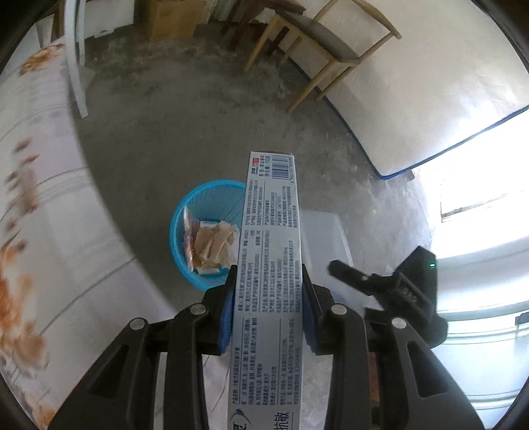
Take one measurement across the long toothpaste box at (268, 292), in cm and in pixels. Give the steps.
Real span ≈ 3.2 cm
Edges: (235, 290), (301, 294)
Span in the image = sqrt((301 - 235)^2 + (294 - 290)^2) = 66 px
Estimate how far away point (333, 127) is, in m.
1.05
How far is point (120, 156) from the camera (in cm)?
51.3
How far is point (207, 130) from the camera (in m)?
0.68
